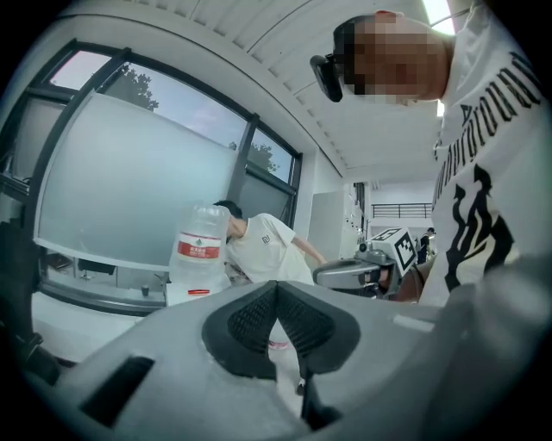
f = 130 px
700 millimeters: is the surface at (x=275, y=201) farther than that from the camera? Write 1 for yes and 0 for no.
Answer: 1
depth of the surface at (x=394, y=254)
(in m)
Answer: 0.157 meters
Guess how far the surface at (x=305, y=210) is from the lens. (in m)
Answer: 1.701 meters
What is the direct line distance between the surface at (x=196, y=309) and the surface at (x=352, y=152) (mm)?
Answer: 2778 millimeters
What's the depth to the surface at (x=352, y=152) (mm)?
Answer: 2057 millimeters
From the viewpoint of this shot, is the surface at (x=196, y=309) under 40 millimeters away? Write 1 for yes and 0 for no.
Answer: 0
